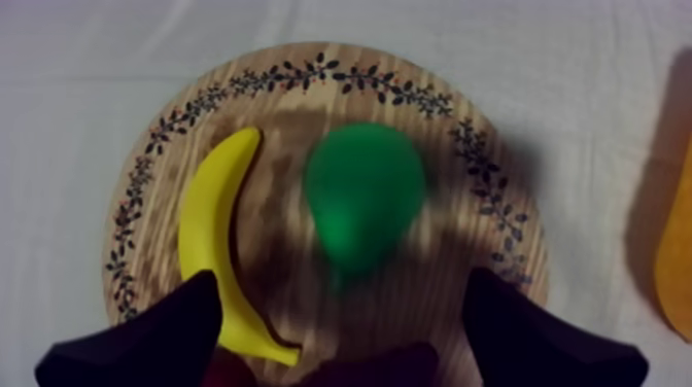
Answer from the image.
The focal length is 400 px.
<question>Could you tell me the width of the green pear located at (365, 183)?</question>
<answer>About 5.9 cm.</answer>
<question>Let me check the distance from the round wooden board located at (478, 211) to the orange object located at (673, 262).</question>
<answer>About 14.5 cm.</answer>
